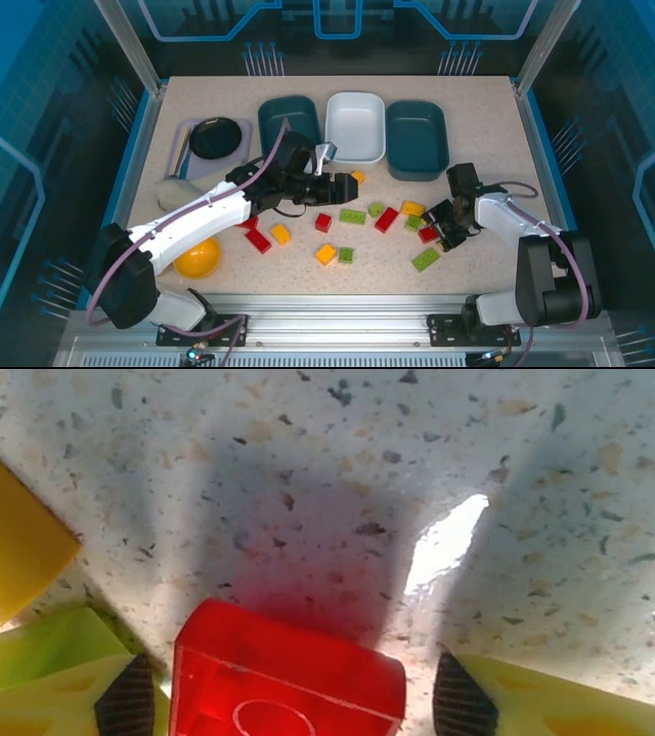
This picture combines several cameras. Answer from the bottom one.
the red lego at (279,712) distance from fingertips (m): 0.006
